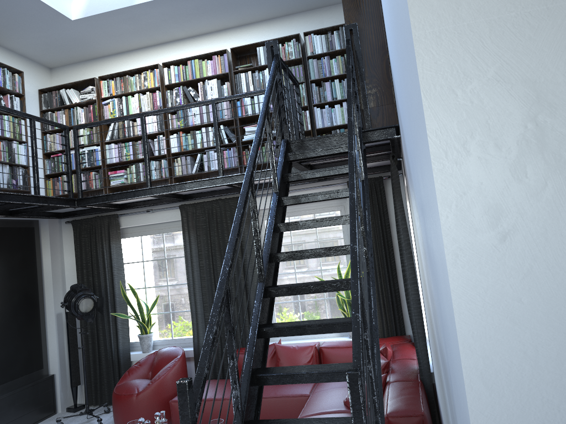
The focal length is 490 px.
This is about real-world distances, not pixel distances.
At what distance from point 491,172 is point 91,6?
18.2ft

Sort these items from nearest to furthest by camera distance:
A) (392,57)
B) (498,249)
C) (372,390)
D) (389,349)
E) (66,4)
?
(498,249), (372,390), (392,57), (389,349), (66,4)

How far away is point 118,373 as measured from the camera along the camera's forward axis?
6.06 m

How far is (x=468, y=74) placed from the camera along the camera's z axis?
3.40 ft

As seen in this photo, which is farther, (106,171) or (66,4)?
(106,171)

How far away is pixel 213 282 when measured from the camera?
5867mm

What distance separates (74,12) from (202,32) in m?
1.50

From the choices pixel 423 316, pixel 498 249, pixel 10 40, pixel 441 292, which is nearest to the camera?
pixel 498 249

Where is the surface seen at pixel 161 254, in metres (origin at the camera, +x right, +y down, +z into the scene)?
(-1.58, 0.80, 6.36)

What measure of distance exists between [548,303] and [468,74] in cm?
49

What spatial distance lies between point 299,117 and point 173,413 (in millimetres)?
3196

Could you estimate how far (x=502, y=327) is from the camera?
98 centimetres

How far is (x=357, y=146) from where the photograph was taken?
3.09 metres

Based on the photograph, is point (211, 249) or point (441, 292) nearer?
point (441, 292)

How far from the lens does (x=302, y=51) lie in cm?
566

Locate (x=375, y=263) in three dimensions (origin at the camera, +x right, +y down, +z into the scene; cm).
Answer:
(103, 80, 547)

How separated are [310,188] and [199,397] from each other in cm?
415

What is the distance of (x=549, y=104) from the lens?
99cm

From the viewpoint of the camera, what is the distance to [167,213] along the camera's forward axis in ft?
20.4

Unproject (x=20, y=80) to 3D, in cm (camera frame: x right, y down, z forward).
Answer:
(-311, -132, 580)

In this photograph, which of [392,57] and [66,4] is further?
[66,4]

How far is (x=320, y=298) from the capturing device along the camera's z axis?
229 inches

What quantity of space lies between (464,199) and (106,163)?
5.79 metres
